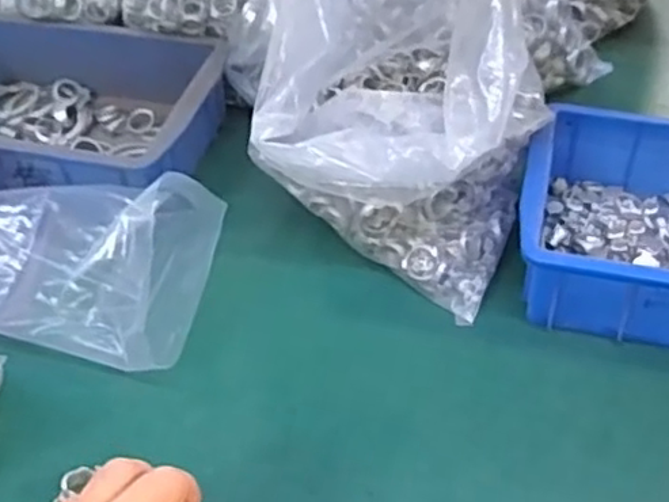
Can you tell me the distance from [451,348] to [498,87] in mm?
172

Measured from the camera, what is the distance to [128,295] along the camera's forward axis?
0.501m

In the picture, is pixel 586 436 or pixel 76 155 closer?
pixel 586 436

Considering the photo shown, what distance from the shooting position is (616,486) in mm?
433

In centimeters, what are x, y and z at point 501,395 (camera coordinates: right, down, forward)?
(10.6, 9.1, 48.5)

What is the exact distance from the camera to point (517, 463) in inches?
17.69

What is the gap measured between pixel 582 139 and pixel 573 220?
0.068 meters

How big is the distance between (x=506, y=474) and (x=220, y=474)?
16.5 centimetres

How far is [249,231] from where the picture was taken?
23.77 inches

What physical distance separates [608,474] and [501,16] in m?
0.276

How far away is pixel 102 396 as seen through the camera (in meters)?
0.496

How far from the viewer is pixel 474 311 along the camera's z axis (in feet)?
1.736

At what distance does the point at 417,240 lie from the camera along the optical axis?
546 millimetres

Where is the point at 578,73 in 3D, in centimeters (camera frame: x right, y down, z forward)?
(22.9, -16.5, 71.1)

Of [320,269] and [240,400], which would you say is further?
[320,269]

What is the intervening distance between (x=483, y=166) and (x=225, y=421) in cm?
24.2

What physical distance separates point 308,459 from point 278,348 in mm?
85

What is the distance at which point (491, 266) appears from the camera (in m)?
0.545

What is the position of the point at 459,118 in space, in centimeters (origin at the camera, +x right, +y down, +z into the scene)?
(7.7, -8.1, 47.5)

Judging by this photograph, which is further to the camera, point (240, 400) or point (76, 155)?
point (76, 155)

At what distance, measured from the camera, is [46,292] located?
511 millimetres
